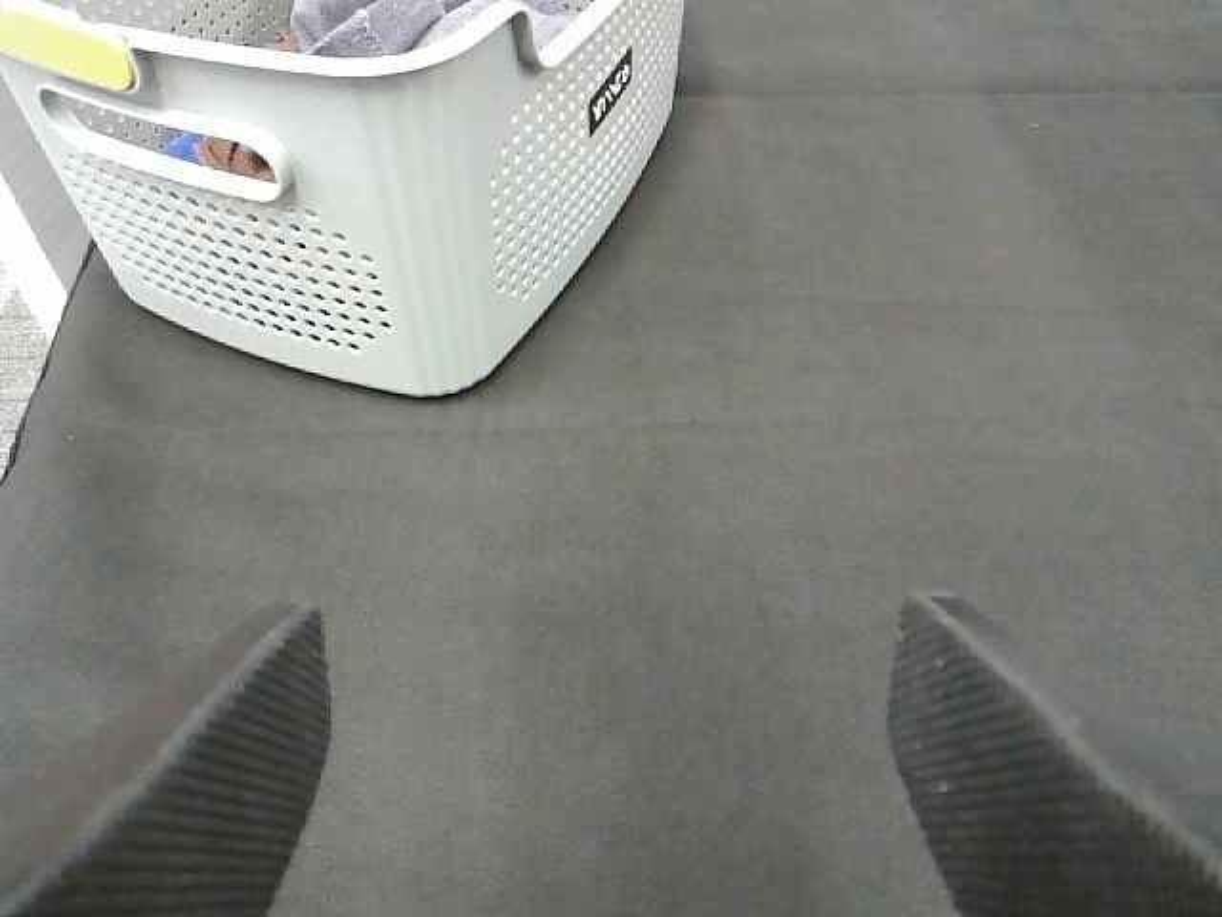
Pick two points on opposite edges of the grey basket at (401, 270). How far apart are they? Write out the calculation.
Actual size ~ 29.4 cm
Edges: (71, 198), (627, 198)
Size in pixels = 627 - 71 = 556 px
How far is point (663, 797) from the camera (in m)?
0.35
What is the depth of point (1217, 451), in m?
0.47
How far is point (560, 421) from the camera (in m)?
0.48
